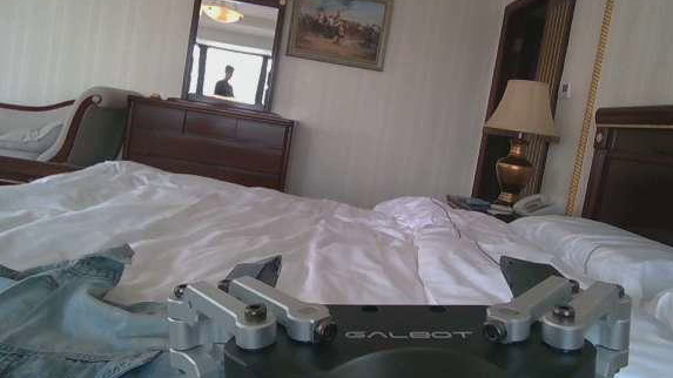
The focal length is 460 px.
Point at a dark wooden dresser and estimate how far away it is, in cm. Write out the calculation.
Location: (226, 143)
Endpoints: (127, 128), (288, 154)
Size in the image = √((288 - 127)² + (154 - 128)²) = 163 px
Real size ≈ 112.8 cm
Distance from the camera = focal length × real size / size in the image = 460 × 112.8 / 163 = 318.3 cm
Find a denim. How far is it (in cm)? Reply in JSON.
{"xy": [85, 366], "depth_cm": 50.7}
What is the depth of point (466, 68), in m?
3.87
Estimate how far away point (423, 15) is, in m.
3.79
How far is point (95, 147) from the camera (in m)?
3.16
